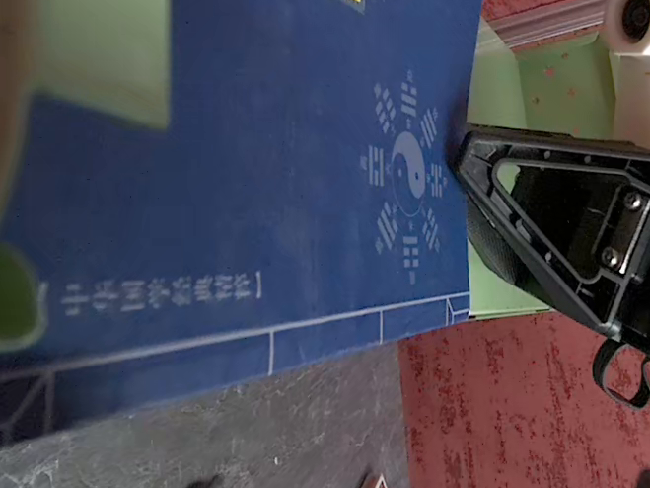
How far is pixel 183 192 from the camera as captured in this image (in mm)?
129

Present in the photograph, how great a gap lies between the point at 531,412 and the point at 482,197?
71.9 cm

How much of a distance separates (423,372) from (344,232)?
81.2 centimetres

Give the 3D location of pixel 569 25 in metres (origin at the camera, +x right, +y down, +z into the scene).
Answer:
(0.334, -0.277, 0.841)

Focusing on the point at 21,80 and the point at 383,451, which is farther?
the point at 383,451

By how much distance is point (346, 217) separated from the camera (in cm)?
17.3

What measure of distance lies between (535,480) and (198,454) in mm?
485

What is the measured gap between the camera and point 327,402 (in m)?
0.745

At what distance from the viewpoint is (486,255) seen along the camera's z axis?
0.898 ft

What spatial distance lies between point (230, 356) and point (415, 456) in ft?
2.845

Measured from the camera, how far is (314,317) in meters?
0.162

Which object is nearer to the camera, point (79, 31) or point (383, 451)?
point (79, 31)

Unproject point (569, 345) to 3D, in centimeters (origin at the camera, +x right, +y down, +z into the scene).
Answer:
(31.8, 11.9, 84.9)

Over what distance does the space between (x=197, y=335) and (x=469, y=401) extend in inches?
32.97

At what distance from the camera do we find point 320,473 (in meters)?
0.717

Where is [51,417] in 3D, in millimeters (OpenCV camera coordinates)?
(-37, 21, 105)

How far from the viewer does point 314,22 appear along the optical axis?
6.30 inches

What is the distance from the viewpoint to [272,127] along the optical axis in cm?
14.9

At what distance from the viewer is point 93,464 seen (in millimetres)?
495

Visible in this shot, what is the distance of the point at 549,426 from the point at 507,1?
0.518 meters
